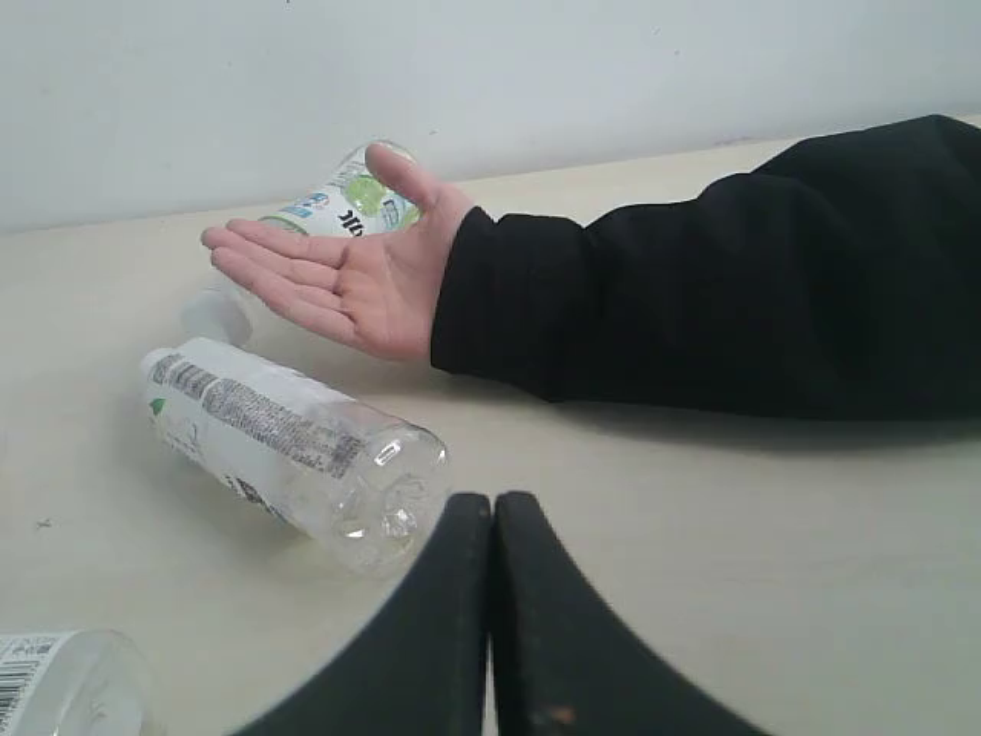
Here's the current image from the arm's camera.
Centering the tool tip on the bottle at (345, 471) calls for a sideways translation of 53 mm left.
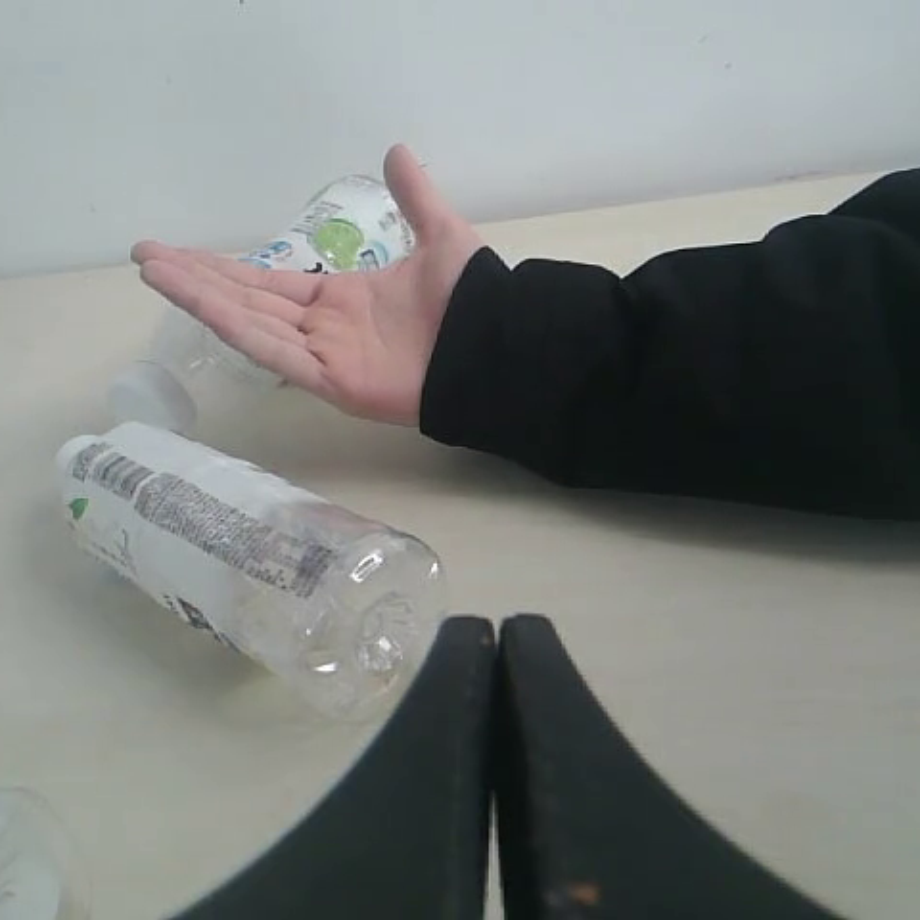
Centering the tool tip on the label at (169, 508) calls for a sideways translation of 113 mm left.
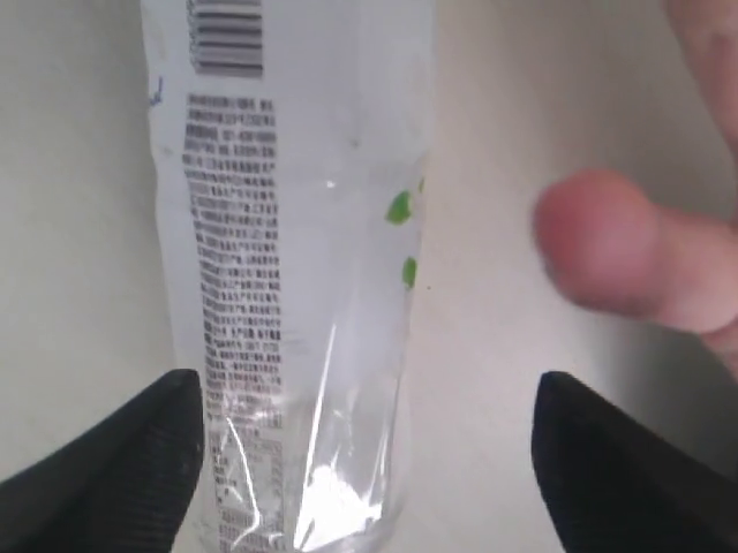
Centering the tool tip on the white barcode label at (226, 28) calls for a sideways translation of 24 mm left.
